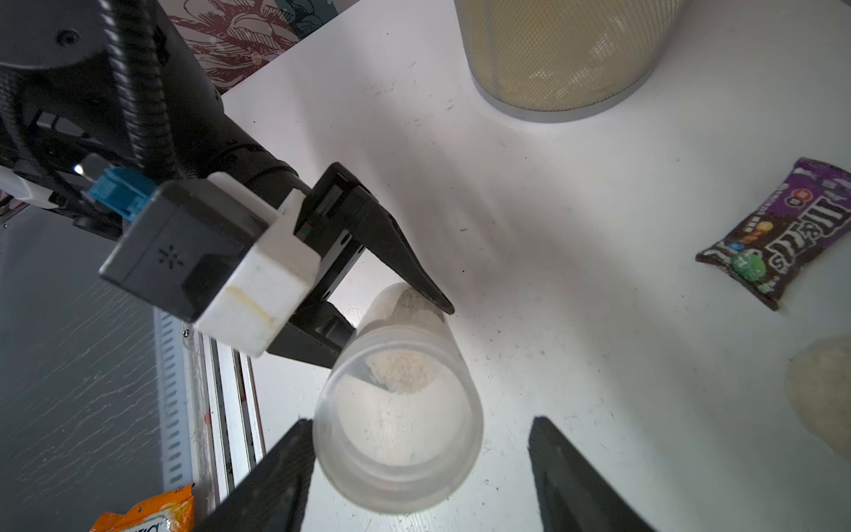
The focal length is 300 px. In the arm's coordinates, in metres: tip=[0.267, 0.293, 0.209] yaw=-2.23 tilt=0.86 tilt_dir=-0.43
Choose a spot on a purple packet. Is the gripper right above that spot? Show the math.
Purple packet: at (755, 242)
Spot straight below the gripper: (479, 401)
Offset right in the image ~ 0.223 m
Offset up in the image ~ 0.112 m
Image right, in the arm's axes = (cos(yaw), sin(yaw)) = (cos(-2.23), sin(-2.23)) = (-0.612, -0.790)
Image up, in the arm's axes = (-sin(yaw), cos(yaw)) = (0.790, -0.612)
Move = offset right * image right + offset up * image up = 0.223 * (-0.612, -0.790) + 0.112 * (0.790, -0.612) = (-0.048, -0.245) m
Goal = tip + move = (0.267, 0.293) + (-0.048, -0.245) = (0.219, 0.048) m
Distance to move = sqrt((-0.048)**2 + (-0.245)**2) = 0.250 m
Lined up (within 0.02 m)? 0.250 >= 0.02, so no
